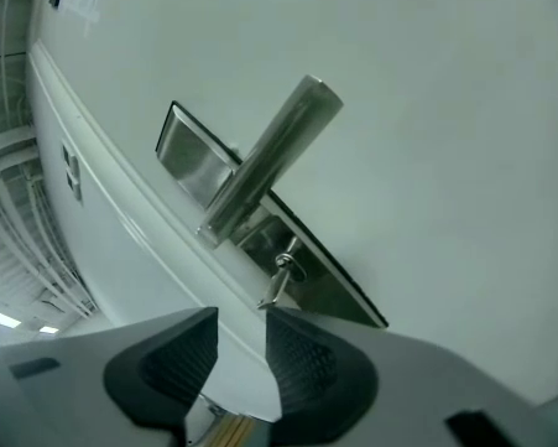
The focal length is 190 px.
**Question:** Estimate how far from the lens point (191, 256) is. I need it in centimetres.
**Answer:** About 24.9 cm from the camera.

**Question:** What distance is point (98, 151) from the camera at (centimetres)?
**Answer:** I'd estimate 22.1 cm.

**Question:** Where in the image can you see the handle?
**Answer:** (270, 156)

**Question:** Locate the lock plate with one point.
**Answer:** (202, 156)

